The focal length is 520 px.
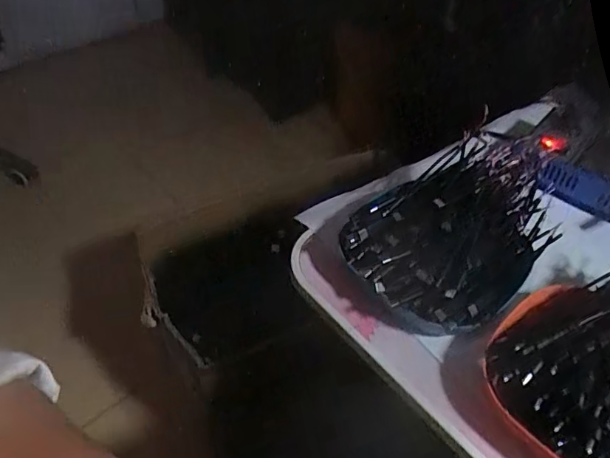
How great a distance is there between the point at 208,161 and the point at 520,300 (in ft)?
1.962

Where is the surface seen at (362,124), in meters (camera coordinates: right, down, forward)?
(0.096, -0.173, 0.861)

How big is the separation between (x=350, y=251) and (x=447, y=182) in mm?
94

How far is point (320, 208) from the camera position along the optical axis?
19.11 inches

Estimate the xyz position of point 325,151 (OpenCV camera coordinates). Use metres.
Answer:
(0.033, -0.125, 0.841)

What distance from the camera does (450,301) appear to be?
36.2 centimetres

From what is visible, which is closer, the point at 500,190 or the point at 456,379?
the point at 456,379

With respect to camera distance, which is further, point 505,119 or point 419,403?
point 505,119

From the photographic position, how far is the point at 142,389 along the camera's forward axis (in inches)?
32.44

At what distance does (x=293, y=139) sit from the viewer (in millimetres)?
825

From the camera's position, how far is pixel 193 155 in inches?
32.41

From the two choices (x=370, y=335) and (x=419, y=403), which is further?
(x=370, y=335)

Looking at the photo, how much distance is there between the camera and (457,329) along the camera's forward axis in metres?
0.360

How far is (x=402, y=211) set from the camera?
39.5 cm

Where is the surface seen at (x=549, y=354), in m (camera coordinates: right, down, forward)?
(0.149, 0.076, 0.318)

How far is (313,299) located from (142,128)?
44.6 cm

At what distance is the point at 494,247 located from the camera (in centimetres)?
38.9

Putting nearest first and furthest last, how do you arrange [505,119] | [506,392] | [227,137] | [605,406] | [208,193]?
[605,406], [506,392], [505,119], [227,137], [208,193]

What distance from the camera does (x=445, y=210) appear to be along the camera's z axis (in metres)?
0.383

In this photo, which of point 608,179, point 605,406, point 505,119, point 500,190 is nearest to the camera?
point 605,406

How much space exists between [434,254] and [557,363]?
0.105 meters

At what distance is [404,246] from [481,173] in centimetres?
10.2
